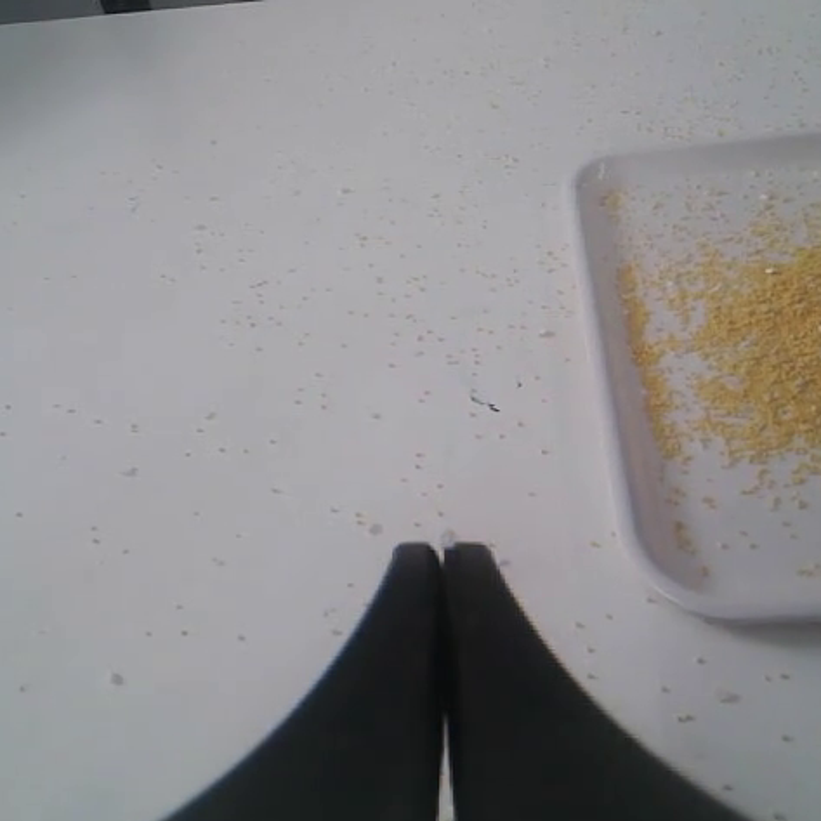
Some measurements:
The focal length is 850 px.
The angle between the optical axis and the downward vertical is 45°.
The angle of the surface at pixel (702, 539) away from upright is 88°.
